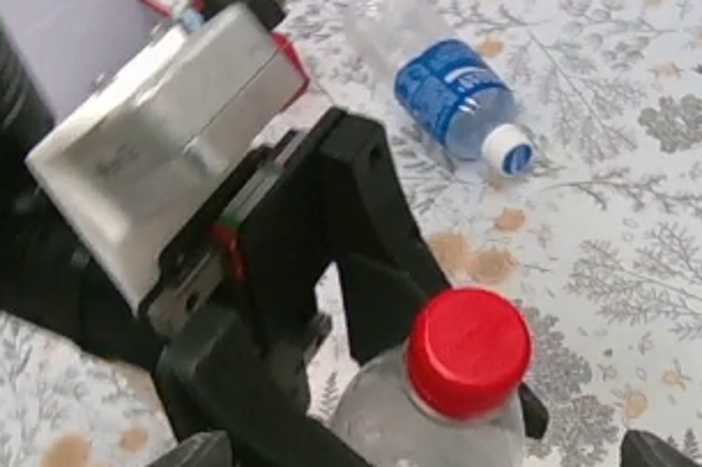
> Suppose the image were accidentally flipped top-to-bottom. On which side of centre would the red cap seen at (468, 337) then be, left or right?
right
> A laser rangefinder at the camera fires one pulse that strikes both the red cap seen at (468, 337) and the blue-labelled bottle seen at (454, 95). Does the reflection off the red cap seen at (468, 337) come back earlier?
yes
